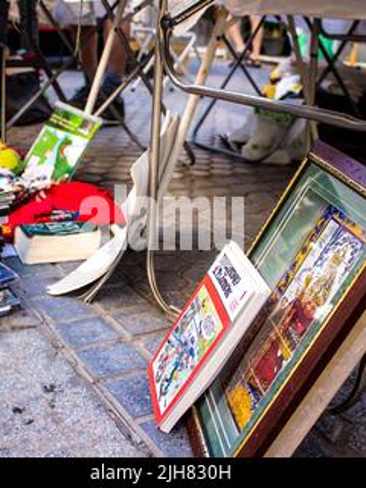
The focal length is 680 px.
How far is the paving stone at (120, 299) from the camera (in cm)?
209.0
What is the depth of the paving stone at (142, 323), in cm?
193.2
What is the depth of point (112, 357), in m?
1.705
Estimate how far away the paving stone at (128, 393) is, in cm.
155.2
